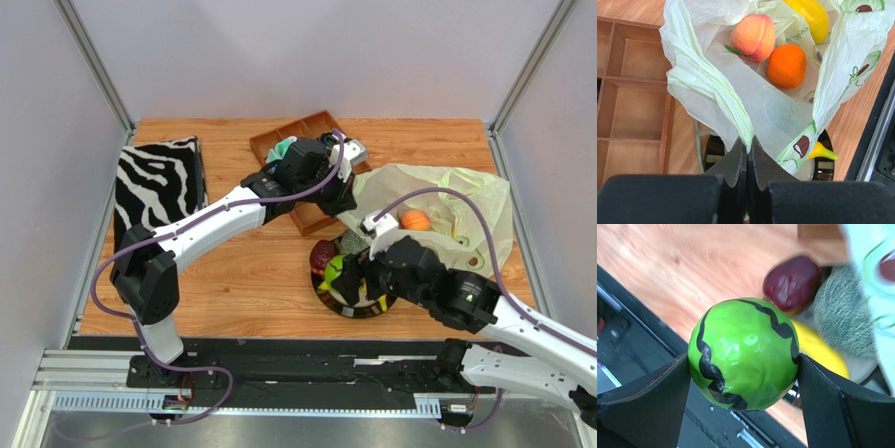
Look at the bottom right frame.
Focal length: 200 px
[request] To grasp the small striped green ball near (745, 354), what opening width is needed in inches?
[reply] Around 2.8in across.
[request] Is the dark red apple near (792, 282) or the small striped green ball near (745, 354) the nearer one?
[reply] The small striped green ball is the nearer one.
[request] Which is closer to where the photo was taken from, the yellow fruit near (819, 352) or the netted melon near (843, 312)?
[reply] Pretty sure it's the netted melon.
